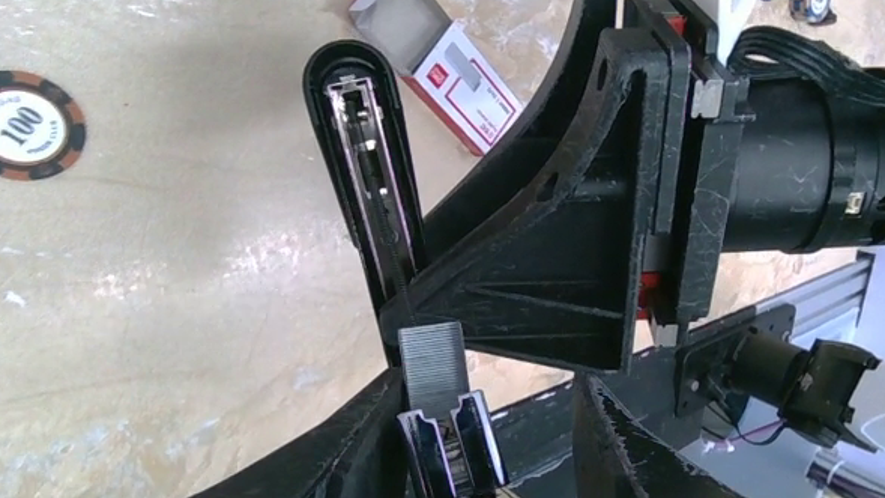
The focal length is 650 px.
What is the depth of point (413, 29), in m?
0.322
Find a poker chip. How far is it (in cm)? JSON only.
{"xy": [15, 119], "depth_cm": 23.5}
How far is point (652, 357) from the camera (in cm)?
55.8
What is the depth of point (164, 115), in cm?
26.8
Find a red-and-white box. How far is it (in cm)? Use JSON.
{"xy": [400, 20], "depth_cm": 31.7}
